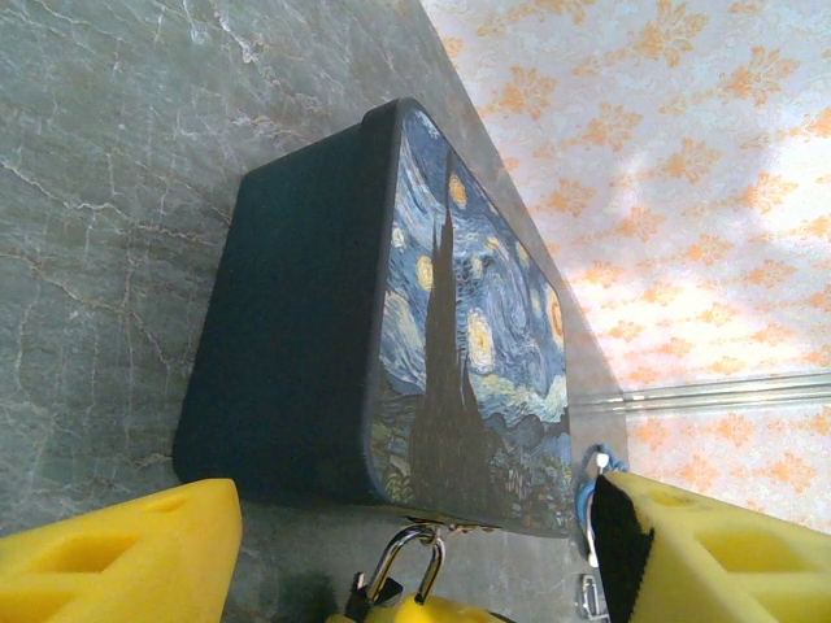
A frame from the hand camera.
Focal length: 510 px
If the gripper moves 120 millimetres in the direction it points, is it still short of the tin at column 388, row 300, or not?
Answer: No.
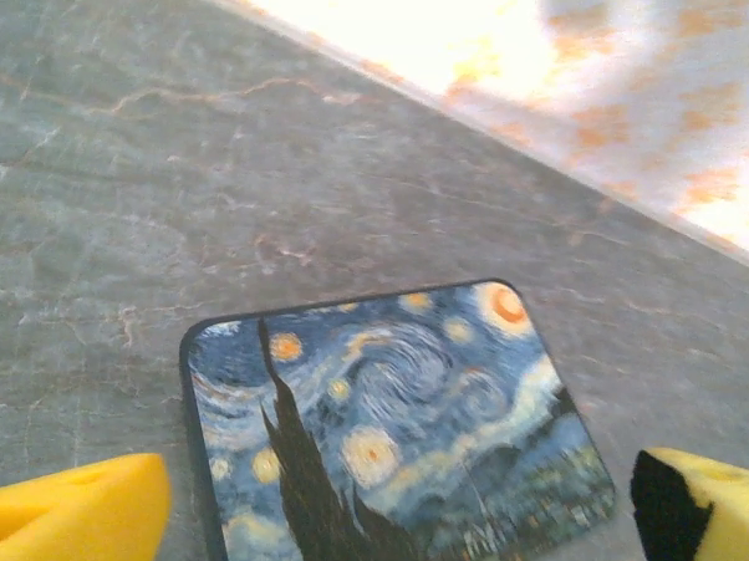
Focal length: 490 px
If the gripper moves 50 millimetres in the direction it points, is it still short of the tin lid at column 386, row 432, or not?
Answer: Yes.
